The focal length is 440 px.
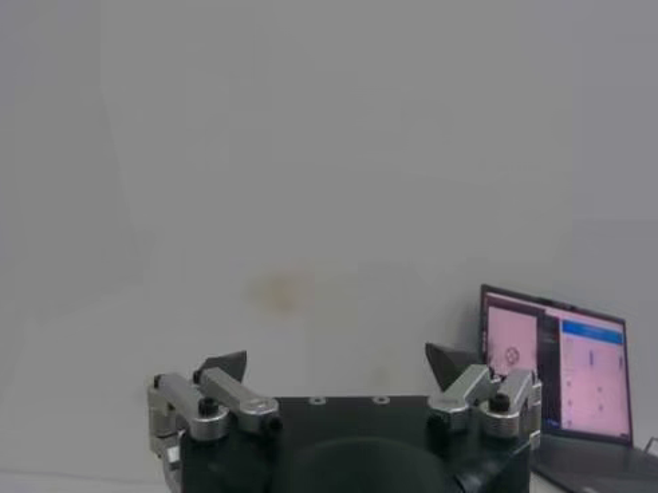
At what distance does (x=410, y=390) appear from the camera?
2.663 ft

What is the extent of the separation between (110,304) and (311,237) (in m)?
0.337

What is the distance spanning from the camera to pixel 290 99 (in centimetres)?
76.6

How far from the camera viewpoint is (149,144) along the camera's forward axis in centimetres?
69.3

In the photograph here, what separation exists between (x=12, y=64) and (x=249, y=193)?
15.52 inches

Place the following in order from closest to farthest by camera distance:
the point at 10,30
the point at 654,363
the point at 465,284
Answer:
1. the point at 10,30
2. the point at 465,284
3. the point at 654,363

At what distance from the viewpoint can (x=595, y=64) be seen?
3.210ft

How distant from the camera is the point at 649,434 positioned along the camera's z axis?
0.973 m

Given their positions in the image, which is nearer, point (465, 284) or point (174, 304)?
point (174, 304)

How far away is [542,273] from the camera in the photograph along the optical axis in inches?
36.10

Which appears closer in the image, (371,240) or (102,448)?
(102,448)

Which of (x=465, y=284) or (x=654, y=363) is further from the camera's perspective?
(x=654, y=363)

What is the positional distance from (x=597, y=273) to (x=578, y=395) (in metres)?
0.273

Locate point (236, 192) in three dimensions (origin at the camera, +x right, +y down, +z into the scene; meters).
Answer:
(-0.154, -0.090, 0.731)

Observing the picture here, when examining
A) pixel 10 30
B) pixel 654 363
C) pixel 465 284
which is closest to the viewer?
pixel 10 30

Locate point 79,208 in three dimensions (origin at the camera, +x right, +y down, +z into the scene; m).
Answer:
(-0.379, -0.058, 0.659)

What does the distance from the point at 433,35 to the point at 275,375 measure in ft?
2.295

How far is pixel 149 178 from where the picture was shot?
0.691 m

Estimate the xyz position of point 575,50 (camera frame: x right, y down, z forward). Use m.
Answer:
(0.531, -0.423, 0.964)

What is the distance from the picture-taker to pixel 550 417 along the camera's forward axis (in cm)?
80.6

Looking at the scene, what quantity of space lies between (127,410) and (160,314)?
153 millimetres

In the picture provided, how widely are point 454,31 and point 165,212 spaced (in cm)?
65.1

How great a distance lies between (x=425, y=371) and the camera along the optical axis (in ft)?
2.695
